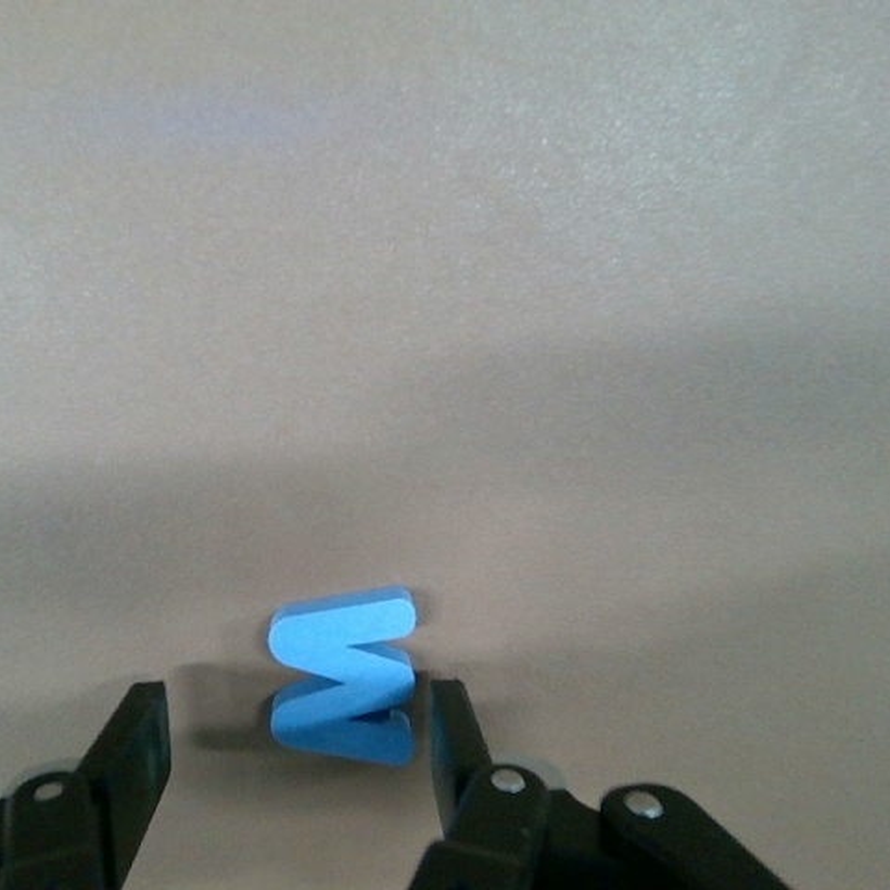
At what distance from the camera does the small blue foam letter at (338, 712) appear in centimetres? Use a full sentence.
The estimated depth of the small blue foam letter at (338, 712) from the camera is 15.5 centimetres.
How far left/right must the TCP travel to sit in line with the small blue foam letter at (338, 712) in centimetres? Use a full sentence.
The TCP must translate sideways to align with the small blue foam letter at (338, 712), by 0.9 centimetres right.
